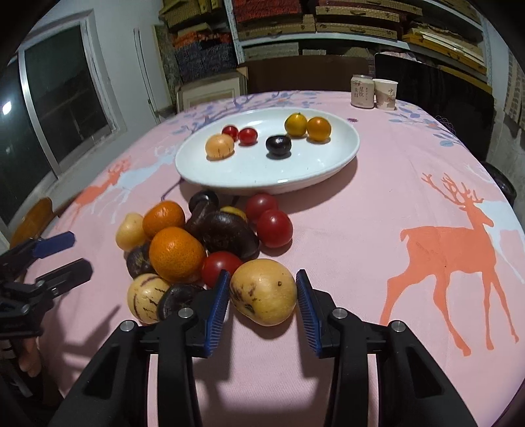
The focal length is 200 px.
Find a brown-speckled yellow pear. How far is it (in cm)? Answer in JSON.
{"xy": [263, 289], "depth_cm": 10.6}
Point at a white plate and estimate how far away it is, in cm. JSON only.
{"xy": [246, 172], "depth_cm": 24.5}
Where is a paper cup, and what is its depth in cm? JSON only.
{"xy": [385, 88], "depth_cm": 35.9}
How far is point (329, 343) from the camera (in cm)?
6.2
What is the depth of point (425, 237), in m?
0.146
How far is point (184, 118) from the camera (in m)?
0.549
